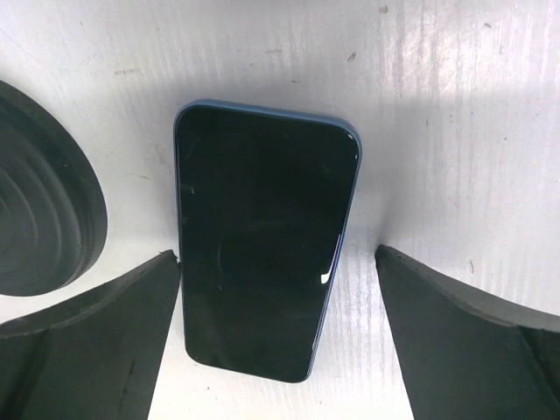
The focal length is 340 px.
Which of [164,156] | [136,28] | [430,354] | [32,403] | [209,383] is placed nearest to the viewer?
[32,403]

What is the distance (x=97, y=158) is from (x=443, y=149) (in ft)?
0.480

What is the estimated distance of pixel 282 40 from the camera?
0.120 metres

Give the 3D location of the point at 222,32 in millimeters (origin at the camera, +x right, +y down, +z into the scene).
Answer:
(-21, -66, 122)

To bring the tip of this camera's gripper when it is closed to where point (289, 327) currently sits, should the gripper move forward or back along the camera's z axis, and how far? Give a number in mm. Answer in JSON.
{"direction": "forward", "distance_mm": 22}

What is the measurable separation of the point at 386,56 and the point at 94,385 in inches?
5.16

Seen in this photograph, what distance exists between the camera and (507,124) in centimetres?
12.2

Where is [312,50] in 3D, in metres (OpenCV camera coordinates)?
(0.011, -0.058, 0.120)

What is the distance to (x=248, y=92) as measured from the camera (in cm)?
13.0

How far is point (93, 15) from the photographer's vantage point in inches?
4.95

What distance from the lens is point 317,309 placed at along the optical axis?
0.164 metres

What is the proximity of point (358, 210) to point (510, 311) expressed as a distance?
0.074 metres

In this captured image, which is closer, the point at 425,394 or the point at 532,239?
the point at 425,394

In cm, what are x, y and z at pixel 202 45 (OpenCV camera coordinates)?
(-2.9, -6.3, 12.5)

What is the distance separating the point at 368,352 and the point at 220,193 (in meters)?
0.116

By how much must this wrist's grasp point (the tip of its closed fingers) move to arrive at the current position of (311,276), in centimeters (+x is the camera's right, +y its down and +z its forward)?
(1.5, 1.1, 0.6)

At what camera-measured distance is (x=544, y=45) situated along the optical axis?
109mm

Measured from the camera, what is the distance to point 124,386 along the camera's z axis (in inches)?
3.81

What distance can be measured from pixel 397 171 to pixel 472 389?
0.082 m

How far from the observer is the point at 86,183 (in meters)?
0.150

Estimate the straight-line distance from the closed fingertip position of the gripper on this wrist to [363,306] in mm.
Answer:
54

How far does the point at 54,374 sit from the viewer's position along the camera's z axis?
6.7 cm

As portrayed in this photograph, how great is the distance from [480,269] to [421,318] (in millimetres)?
65

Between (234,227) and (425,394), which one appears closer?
(425,394)

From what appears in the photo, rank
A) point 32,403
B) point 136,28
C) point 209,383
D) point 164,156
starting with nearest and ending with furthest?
point 32,403 < point 136,28 < point 164,156 < point 209,383

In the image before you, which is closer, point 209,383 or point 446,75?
point 446,75

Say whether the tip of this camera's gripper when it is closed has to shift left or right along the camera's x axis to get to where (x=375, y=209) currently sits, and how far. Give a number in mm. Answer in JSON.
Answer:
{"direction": "right", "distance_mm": 41}
